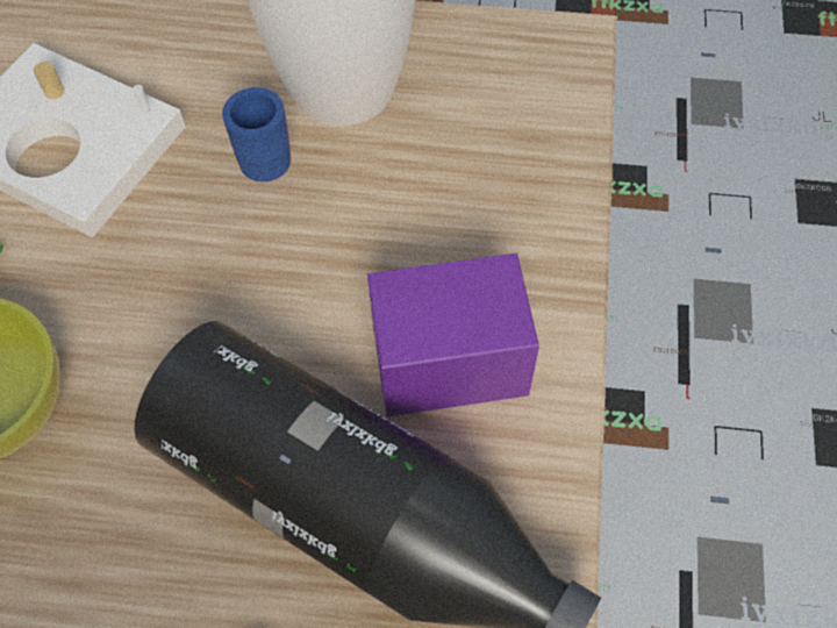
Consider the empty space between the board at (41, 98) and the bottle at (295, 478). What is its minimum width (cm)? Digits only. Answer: 11.0
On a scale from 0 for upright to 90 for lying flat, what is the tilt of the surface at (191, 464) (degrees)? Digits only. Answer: 21
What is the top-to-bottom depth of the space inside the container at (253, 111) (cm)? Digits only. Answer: 3.7
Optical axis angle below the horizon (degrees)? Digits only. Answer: 61
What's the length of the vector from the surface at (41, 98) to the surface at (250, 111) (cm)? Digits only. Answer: 12.0
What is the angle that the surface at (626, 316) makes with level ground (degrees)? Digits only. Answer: 0
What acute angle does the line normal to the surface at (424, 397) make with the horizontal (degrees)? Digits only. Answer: 0
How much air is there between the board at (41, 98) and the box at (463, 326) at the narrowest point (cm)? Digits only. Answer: 15.4
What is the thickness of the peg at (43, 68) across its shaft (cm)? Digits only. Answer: 1.1
